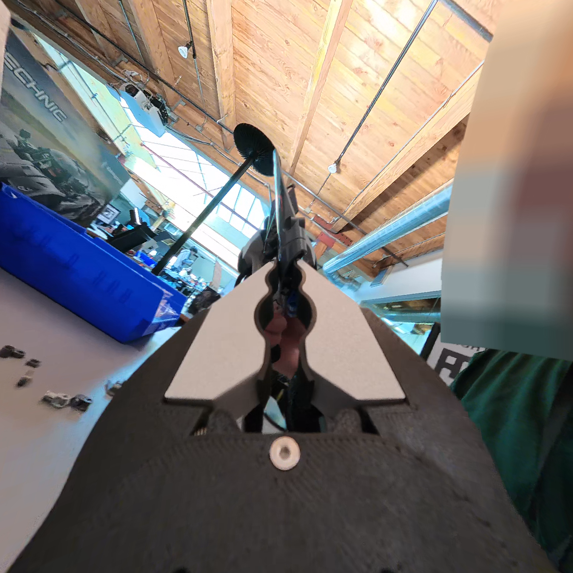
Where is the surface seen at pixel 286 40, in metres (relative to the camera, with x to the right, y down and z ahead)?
(-0.005, -2.587, 2.531)

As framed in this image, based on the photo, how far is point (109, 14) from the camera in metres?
3.47

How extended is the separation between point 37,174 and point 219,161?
4663 mm

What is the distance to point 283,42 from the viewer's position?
8.418 ft

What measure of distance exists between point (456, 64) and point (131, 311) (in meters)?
2.88

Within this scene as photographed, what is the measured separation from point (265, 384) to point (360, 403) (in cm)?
2.8

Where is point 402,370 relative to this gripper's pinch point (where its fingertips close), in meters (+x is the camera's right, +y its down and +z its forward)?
(0.034, 0.040, -0.081)

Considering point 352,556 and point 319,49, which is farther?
point 319,49

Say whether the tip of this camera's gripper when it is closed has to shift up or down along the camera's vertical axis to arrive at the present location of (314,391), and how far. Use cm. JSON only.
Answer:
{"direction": "down", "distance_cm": 4.6}

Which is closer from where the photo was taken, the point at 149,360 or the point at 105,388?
the point at 149,360

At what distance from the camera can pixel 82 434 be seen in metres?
0.18

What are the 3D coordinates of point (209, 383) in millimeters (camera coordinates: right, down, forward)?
(-21, 27, 67)

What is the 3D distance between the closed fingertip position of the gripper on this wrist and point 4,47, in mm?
438

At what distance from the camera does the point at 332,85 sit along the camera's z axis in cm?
264.3

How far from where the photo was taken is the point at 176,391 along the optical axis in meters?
0.07

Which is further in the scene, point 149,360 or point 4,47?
point 4,47

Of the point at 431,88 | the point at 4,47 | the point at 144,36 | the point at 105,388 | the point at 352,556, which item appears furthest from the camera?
the point at 144,36

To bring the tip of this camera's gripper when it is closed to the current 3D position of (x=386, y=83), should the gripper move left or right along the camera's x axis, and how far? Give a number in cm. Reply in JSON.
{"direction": "right", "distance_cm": 94.1}

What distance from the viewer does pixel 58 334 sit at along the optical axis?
289mm

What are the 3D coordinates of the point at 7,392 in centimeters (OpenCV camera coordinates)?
(-20.5, 7.8, 17.6)

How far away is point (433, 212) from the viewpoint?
2174 mm

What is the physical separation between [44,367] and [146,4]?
15.529 feet

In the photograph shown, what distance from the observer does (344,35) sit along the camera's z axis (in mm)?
2205

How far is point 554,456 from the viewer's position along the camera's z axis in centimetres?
19.4

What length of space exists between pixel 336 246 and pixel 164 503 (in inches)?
189.08

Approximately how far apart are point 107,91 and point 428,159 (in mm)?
6294

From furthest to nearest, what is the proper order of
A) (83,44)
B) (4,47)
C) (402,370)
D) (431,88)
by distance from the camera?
(83,44)
(431,88)
(4,47)
(402,370)
